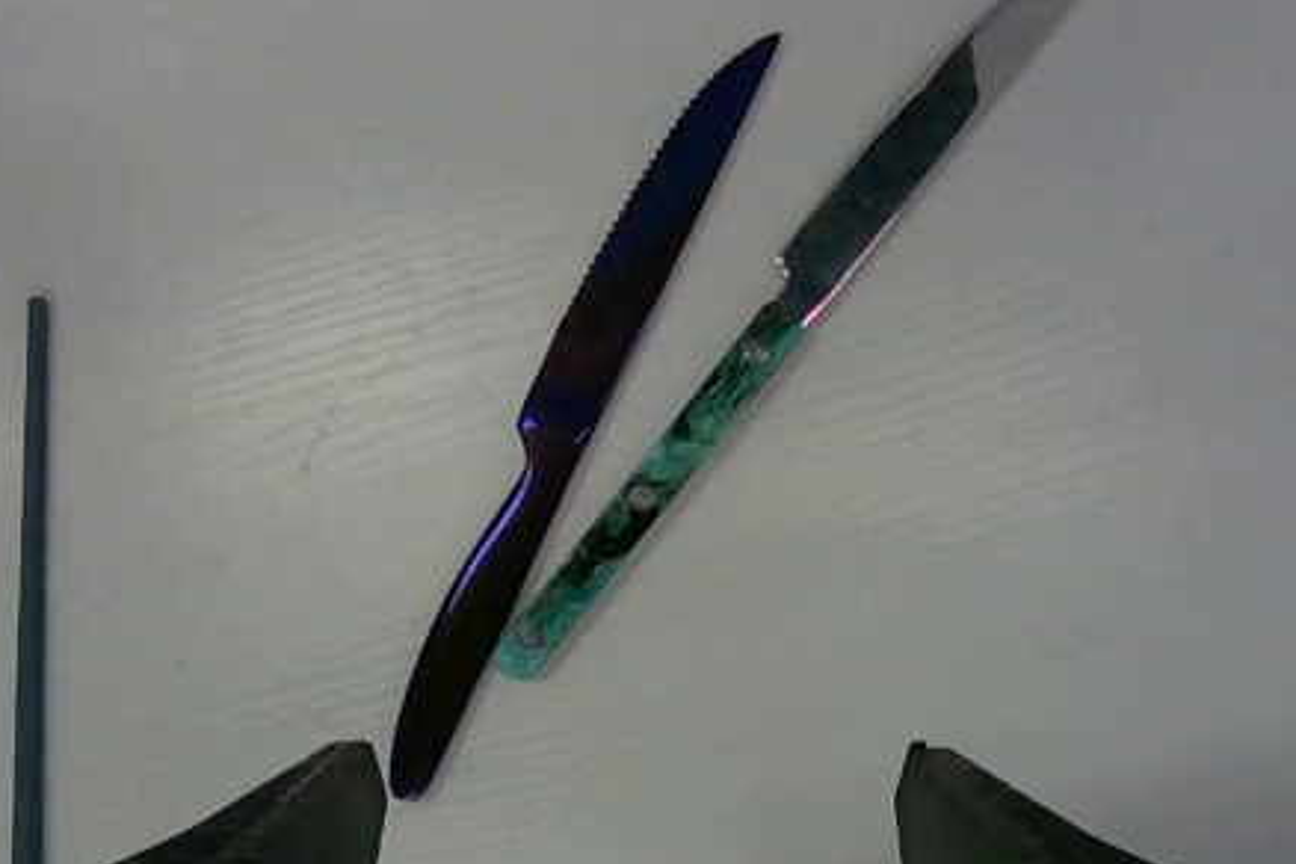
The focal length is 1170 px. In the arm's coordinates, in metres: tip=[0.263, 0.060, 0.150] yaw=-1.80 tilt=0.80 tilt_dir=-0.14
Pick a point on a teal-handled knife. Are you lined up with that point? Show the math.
Teal-handled knife: pixel (883, 181)
Spot straight below the gripper: (696, 654)
Error right in the picture ≈ 0.046 m
Error up in the picture ≈ 0.116 m
Picture right, in the arm's axes = (cos(yaw), sin(yaw)) = (cos(-1.80), sin(-1.80)) = (-0.227, -0.974)
Picture up, in the arm's axes = (-sin(yaw), cos(yaw)) = (0.974, -0.227)
Move = error right * picture right + error up * picture up = 0.046 * (-0.227, -0.974) + 0.116 * (0.974, -0.227) = (0.103, -0.071) m
Goal = tip + move = (0.263, 0.060) + (0.103, -0.071) = (0.366, -0.011) m
Length of the move = sqrt(0.103^2 + (-0.071)^2) = 0.125 m
Lined up (within 0.02 m)? 0.125 >= 0.02, so no
